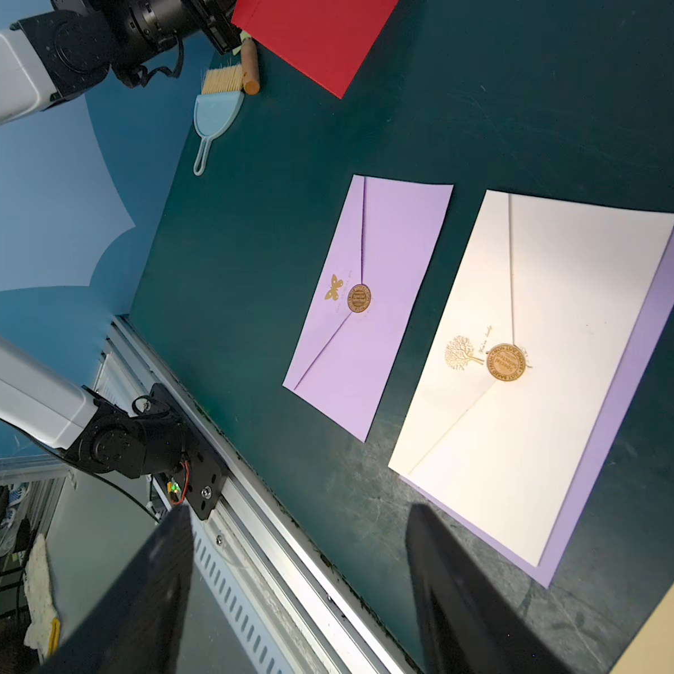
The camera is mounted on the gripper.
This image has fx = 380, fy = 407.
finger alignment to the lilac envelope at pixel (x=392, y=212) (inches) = right by 3.7 / up by 0.4
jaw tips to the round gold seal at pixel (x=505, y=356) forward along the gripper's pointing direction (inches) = 6.8
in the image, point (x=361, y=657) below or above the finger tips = below
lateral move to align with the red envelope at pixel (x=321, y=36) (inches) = right by 1.0
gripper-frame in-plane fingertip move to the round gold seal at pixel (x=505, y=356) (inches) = right by 6.1 / down by 2.4
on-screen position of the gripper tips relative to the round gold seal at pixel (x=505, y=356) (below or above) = below
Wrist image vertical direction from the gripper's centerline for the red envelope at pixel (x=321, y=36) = up
